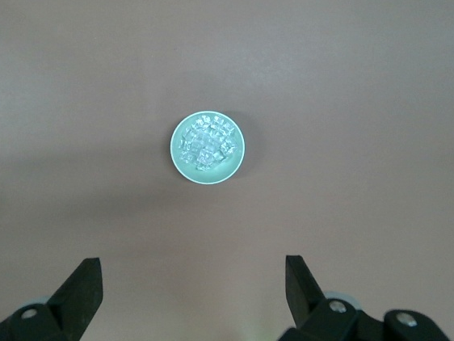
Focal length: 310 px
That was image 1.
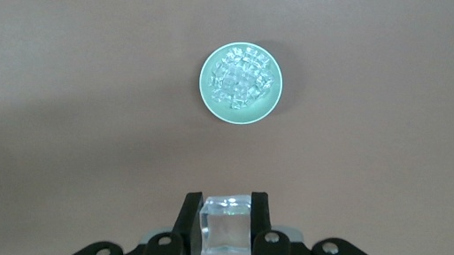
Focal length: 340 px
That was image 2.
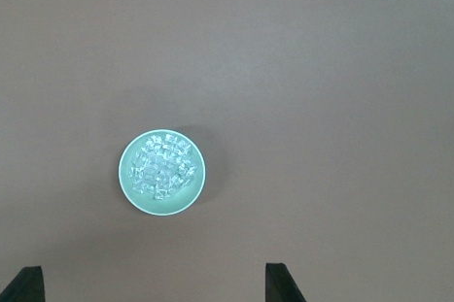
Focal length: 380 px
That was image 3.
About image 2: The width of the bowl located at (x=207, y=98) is 5.4 inches.
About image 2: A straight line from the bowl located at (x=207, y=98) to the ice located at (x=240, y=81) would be 2.5 inches long.
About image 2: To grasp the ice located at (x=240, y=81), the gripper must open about 4.1 inches.
